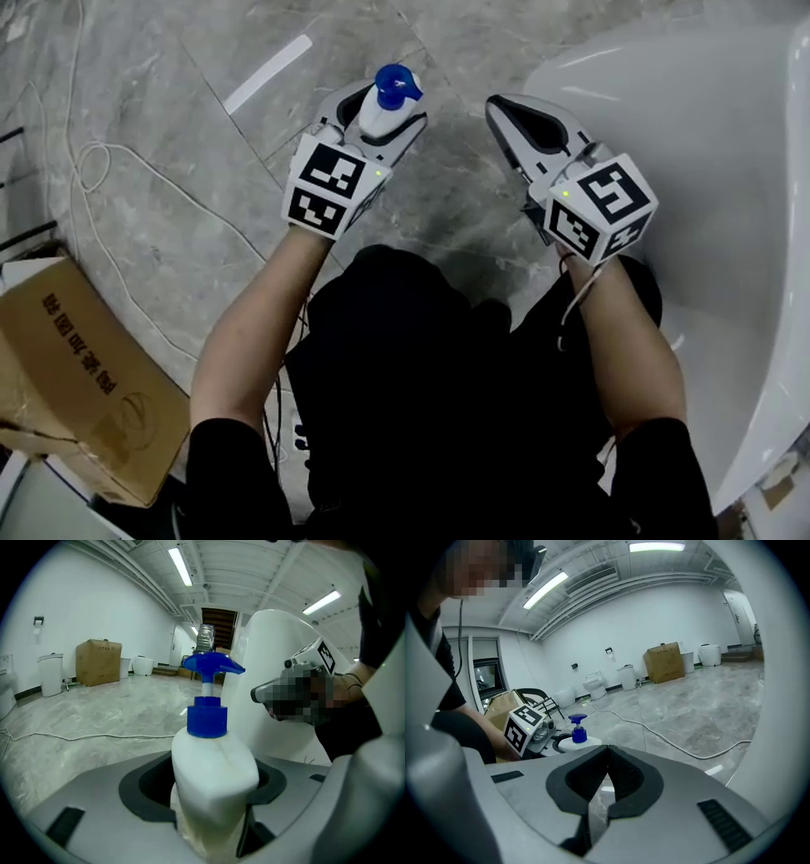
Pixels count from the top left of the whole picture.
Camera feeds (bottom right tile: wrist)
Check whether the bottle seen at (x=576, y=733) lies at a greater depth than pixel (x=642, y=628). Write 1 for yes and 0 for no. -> 0
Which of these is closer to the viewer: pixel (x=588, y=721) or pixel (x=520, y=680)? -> Pixel (x=588, y=721)
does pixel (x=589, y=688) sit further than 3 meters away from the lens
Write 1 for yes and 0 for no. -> 0
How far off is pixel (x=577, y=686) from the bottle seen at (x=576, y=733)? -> 3.06 meters
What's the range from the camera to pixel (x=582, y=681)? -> 2.96 meters
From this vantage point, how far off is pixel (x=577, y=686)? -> 3.05 meters
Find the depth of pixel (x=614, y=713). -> 1.03 meters
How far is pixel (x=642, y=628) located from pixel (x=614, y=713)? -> 2.40 meters
